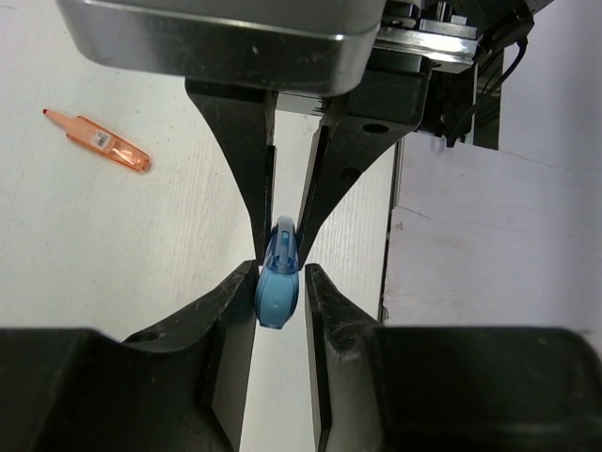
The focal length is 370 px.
The orange highlighter located at column 99, row 141, relative to the gripper: left side or right side? left
Give the along-axis distance from the fingertip plane to the orange highlighter located at column 99, row 141. No need to be exact. 22 cm
